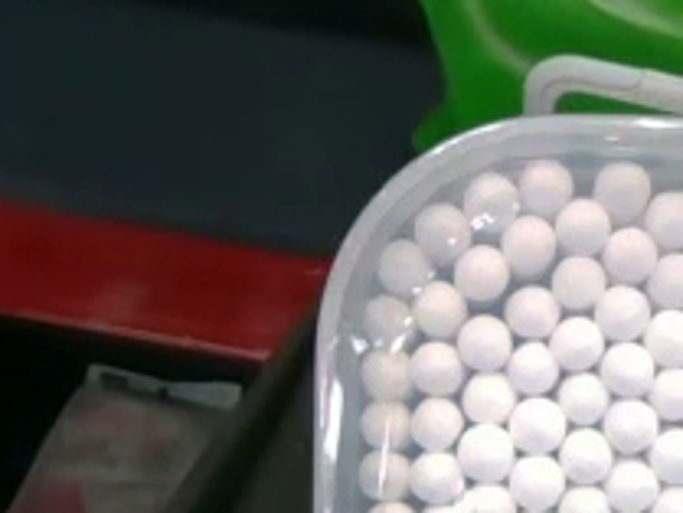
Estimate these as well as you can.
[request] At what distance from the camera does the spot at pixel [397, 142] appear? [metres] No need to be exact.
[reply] 0.42 metres
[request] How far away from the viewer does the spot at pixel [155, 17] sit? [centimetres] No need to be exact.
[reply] 50 centimetres
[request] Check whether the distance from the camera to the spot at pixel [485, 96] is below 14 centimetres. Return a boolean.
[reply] false
